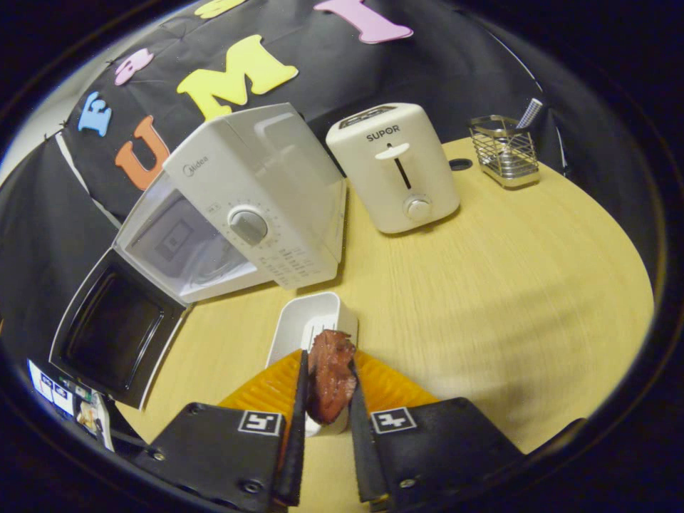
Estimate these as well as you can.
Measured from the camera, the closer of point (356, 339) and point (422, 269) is point (356, 339).
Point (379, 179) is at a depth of 24.2 cm.
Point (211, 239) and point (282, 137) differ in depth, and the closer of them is point (282, 137).
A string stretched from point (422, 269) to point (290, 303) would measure 14.8 cm.
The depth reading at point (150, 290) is 34.8 cm.
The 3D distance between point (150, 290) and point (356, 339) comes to 43.6 cm.
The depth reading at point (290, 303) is 22.1 cm.
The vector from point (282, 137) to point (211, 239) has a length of 41.9 cm.
